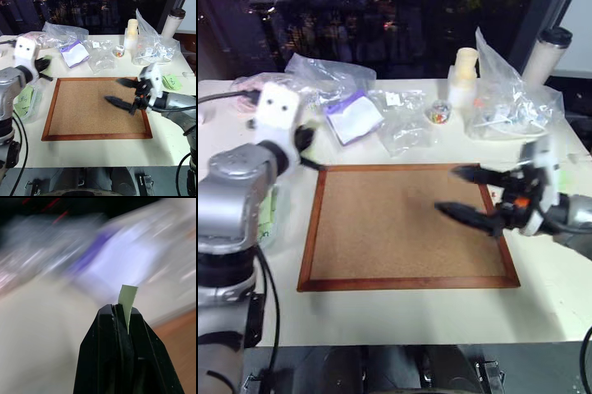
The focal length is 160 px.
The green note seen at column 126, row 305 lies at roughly 7.8 cm from the camera.
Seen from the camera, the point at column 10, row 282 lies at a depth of 38.4 cm.
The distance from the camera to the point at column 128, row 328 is 6.8 cm.
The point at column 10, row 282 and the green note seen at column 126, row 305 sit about 38.0 cm from each other.
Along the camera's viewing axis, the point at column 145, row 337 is 6.5 cm out.
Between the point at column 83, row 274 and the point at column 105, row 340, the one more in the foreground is the point at column 105, row 340.
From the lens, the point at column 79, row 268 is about 27.8 cm away.
